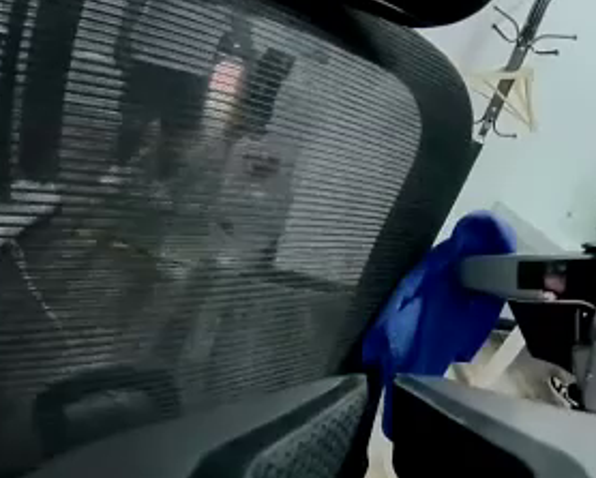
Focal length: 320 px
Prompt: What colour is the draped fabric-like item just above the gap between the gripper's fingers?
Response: Bright blue

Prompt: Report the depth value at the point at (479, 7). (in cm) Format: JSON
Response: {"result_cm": 15.4}

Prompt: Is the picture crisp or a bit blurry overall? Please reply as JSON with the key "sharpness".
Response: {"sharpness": "a bit blurry"}

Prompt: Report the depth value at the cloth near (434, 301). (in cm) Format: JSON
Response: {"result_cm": 23.9}

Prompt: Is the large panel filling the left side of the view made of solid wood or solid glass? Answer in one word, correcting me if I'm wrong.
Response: Mesh

